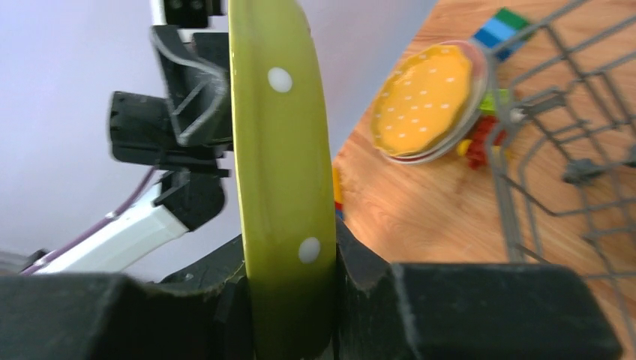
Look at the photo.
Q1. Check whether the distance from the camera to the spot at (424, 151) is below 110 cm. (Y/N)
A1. Y.

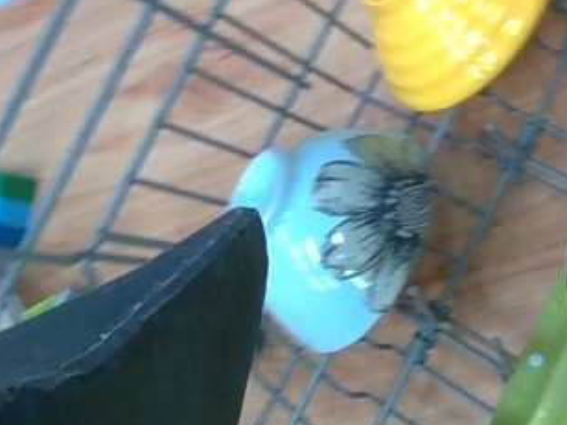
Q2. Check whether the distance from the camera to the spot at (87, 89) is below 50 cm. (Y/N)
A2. N.

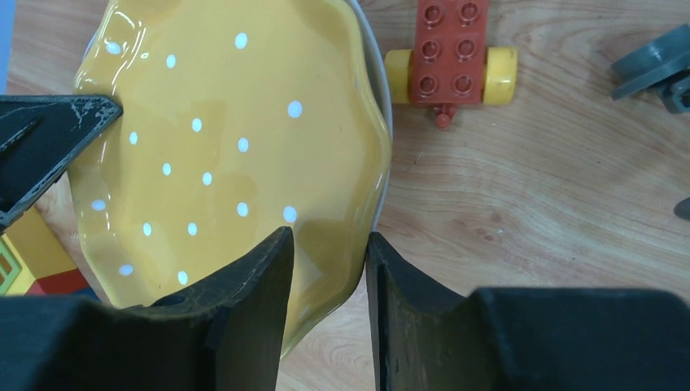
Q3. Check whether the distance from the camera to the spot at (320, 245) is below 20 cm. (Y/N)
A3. Y.

